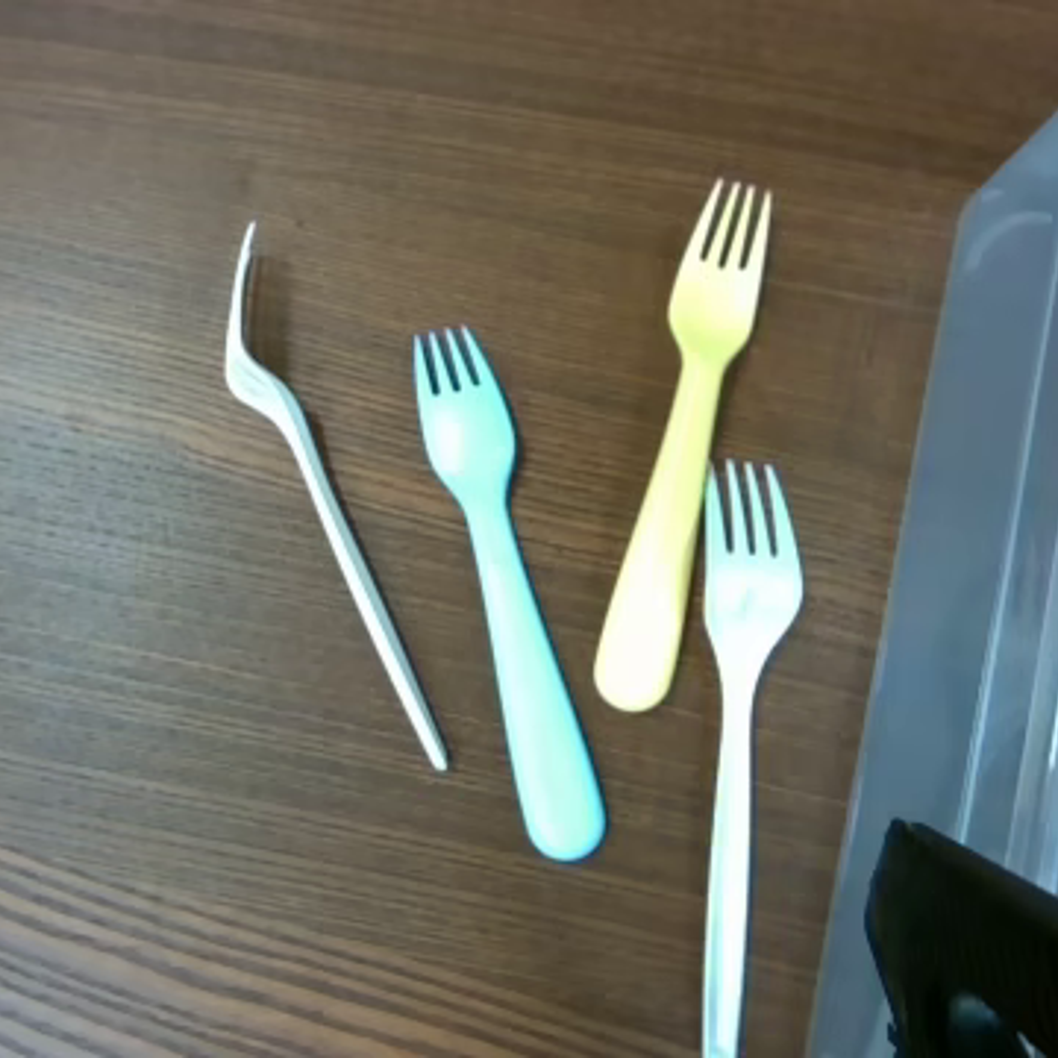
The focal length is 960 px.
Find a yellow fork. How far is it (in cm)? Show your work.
Pixel: (721, 274)
Edge pixels: (629, 710), (738, 184)
Size in the image = √((738 − 629)² + (710 − 184)²) = 537 px
Real size ≈ 16.6 cm
Distance from the camera = focal length × real size / size in the image = 960 × 16.6 / 537 = 29.7 cm
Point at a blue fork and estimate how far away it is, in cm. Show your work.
Pixel: (459, 395)
Edge pixels: (443, 336), (579, 857)
Size in the image = √((579 − 443)² + (857 − 336)²) = 538 px
Real size ≈ 15.5 cm
Distance from the camera = focal length × real size / size in the image = 960 × 15.5 / 538 = 27.7 cm
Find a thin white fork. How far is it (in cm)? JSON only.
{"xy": [753, 568], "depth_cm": 26.5}
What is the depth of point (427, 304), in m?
0.293
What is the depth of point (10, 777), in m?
0.271
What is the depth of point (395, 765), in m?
0.270
